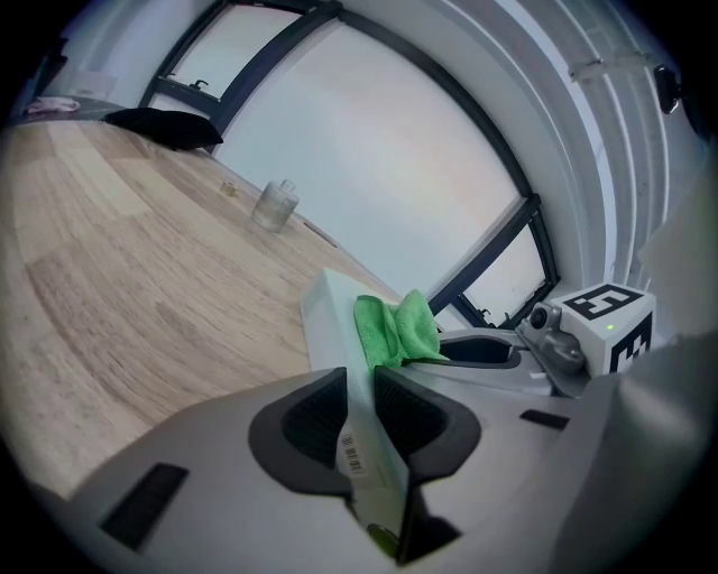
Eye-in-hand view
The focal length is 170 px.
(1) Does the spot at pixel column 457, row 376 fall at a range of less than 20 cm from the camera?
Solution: Yes
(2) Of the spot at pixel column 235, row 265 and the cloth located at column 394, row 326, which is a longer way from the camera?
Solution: That would be the spot at pixel column 235, row 265.
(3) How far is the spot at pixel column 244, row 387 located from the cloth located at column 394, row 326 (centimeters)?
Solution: It's about 11.7 cm.
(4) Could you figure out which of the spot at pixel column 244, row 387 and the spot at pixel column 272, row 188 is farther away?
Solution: I think the spot at pixel column 272, row 188.
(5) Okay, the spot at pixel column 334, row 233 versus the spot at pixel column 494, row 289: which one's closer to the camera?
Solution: Looks like the spot at pixel column 334, row 233.
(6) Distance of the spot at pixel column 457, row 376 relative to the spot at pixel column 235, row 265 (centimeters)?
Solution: Somewhere around 22.9 cm.
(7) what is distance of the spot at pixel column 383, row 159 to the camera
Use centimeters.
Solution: It's about 70.0 cm away.
